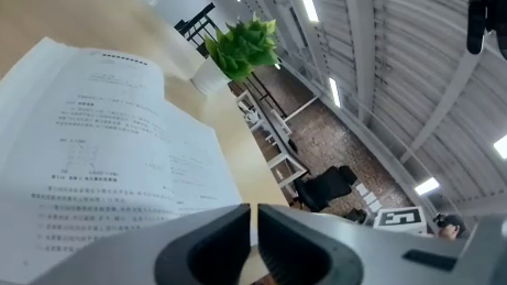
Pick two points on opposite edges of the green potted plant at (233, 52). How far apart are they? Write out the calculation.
Physical size ≈ 14.6 cm
Edge pixels: (224, 33), (245, 76)
Apparent size = √((245 − 224)² + (76 − 33)²) = 48 px
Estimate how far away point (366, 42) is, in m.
2.243
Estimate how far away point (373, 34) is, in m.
2.173
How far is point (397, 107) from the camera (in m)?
2.772
